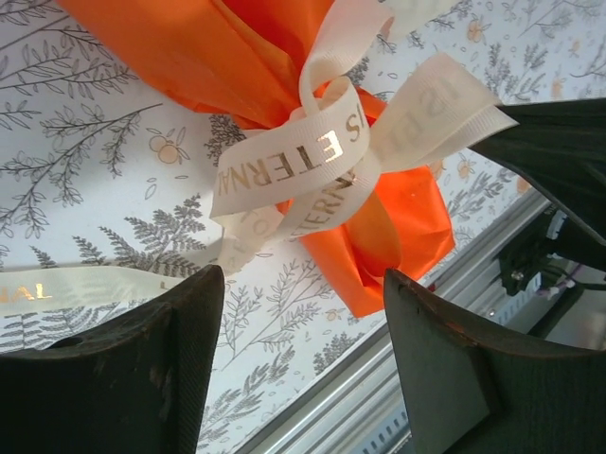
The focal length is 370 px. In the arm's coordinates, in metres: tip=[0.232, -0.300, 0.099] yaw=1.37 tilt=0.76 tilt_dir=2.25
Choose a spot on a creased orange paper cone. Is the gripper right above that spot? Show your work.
Creased orange paper cone: pixel (189, 47)
Spot straight below the gripper: (229, 222)
Error right in the image: about -0.028 m
Error up in the image: about 0.086 m
Image right, in the arm's axes = (cos(yaw), sin(yaw)) = (cos(1.37), sin(1.37)) = (0.199, 0.980)
Image up, in the arm's axes = (-sin(yaw), cos(yaw)) = (-0.980, 0.199)
Move = error right * image right + error up * image up = -0.028 * (0.199, 0.980) + 0.086 * (-0.980, 0.199) = (-0.090, -0.010) m
Goal = tip + move = (0.232, -0.300) + (-0.090, -0.010) = (0.142, -0.310) m
Length of the move = sqrt((-0.090)^2 + (-0.010)^2) = 0.091 m
Lined up (within 0.02 m)? 0.091 >= 0.02, so no
